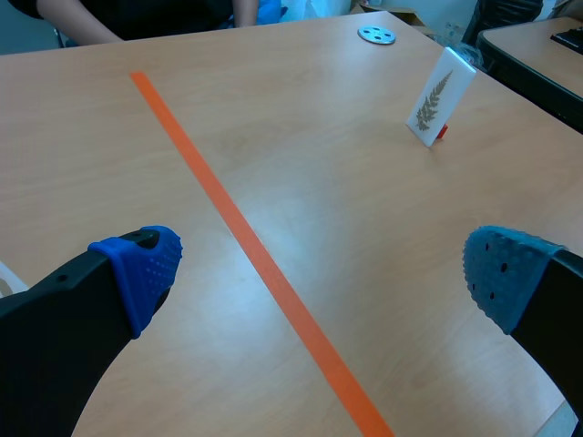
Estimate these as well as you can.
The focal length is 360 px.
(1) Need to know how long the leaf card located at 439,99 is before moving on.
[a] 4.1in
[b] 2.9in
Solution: a
